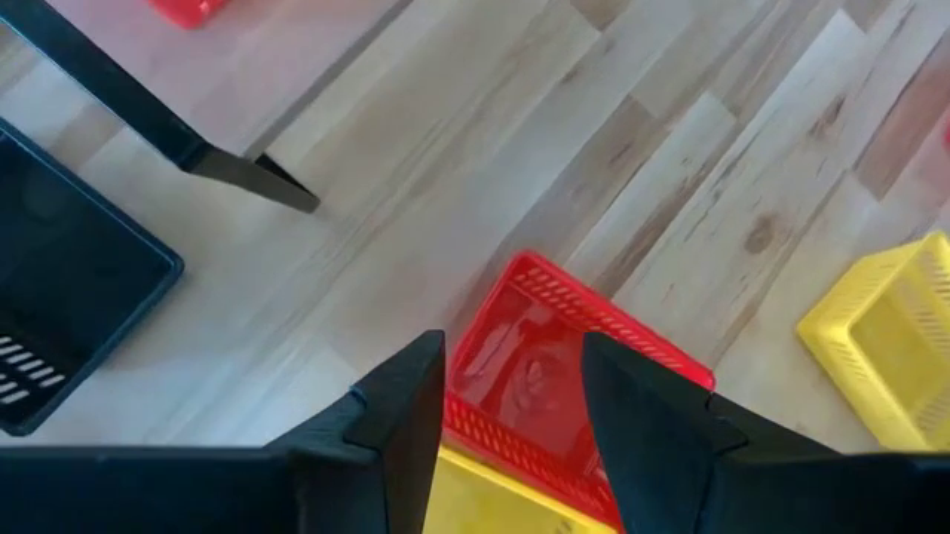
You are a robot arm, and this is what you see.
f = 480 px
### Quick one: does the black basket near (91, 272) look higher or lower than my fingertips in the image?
higher

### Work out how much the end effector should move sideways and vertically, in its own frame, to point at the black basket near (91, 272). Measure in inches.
9.5 in to the left, 1.6 in down

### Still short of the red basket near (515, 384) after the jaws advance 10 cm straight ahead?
yep

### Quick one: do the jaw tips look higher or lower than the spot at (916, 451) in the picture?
higher

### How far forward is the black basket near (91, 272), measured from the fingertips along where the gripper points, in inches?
approximately 6.6 in

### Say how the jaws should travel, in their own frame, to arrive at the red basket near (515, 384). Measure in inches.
0.6 in to the right, 5.1 in down, 7.4 in forward

